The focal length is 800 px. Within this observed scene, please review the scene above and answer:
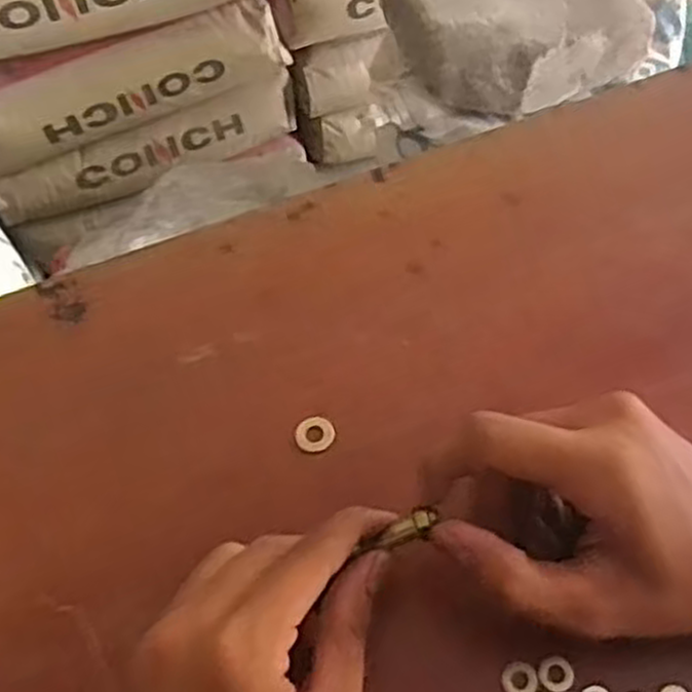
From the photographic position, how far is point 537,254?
0.411m

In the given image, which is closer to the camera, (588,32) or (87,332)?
(87,332)

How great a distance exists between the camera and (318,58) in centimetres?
108.4

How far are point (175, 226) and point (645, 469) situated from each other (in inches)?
26.42

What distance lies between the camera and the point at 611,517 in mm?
265

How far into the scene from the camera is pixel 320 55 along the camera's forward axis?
3.550ft

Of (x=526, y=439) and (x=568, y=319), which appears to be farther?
(x=568, y=319)

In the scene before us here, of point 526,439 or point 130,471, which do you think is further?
point 130,471

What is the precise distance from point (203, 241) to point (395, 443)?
152mm

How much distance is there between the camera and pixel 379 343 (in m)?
0.389

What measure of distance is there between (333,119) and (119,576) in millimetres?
932

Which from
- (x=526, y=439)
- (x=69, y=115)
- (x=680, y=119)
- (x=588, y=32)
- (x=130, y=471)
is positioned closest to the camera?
(x=526, y=439)

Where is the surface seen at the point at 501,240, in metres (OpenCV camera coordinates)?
(0.083, -0.056, 0.414)

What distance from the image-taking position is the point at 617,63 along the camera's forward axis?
2.368 feet

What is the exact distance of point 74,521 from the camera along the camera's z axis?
0.360 metres

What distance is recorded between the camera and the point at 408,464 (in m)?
0.354

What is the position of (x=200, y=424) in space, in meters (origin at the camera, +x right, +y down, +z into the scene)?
(-0.065, 0.035, 0.379)

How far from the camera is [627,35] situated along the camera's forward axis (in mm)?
704

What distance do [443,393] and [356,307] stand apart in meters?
0.065

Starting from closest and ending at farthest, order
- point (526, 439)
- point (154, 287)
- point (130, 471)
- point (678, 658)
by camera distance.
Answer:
point (526, 439) → point (678, 658) → point (130, 471) → point (154, 287)

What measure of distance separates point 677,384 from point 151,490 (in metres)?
0.243

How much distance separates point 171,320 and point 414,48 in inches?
18.55

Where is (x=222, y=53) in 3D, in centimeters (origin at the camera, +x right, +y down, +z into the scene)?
(-15.2, -36.6, 99.8)
